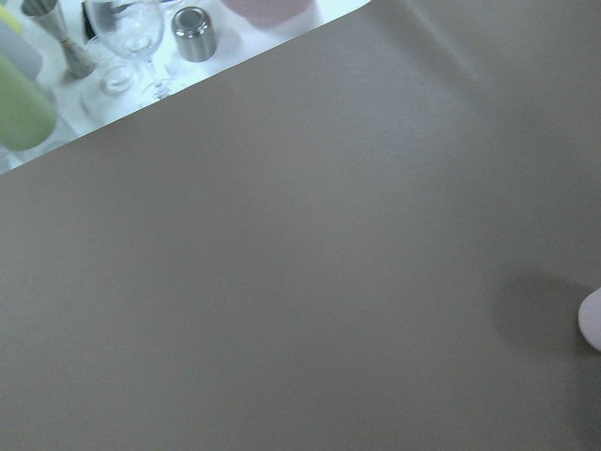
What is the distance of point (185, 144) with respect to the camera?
0.483 meters

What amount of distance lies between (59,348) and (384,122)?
1.313 feet

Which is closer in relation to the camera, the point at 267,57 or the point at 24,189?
the point at 24,189

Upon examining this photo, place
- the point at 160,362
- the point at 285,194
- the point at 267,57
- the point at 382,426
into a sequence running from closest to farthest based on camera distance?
the point at 382,426 < the point at 160,362 < the point at 285,194 < the point at 267,57

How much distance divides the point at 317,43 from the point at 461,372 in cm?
39.6

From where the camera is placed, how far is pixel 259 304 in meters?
0.418

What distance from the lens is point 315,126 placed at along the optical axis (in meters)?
0.485

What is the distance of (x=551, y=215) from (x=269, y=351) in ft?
1.019

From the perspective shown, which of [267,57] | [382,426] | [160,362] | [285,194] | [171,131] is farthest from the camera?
[267,57]

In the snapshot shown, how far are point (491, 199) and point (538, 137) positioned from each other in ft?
0.313

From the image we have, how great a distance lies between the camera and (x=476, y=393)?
384 millimetres

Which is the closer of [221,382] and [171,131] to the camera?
[221,382]

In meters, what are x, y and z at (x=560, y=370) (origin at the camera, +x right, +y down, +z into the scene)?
(0.231, 0.127, 0.388)

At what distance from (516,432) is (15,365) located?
454mm

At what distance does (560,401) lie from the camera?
14.94 inches

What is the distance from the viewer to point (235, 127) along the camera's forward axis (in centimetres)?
48.8

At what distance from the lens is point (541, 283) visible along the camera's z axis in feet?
1.364

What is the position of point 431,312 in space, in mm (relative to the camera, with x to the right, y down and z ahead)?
(122, 79, 410)

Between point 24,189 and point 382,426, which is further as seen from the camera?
point 24,189

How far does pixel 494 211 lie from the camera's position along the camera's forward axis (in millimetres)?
443

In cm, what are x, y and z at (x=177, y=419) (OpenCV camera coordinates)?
(-10.9, 16.9, 38.5)

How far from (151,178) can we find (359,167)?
0.730 ft

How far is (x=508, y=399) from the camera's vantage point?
0.381 meters
